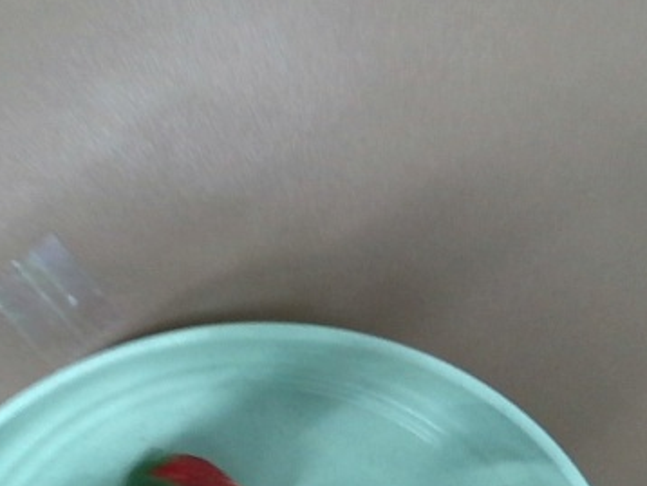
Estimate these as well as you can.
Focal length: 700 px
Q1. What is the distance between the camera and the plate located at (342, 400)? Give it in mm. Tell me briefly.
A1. Estimated at 181 mm.

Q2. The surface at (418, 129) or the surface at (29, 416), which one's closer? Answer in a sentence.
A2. The nearer one is the surface at (29, 416).

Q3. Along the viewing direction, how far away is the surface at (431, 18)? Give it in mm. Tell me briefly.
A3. Maybe 189 mm.

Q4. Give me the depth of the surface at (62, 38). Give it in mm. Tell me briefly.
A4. 174 mm from the camera.

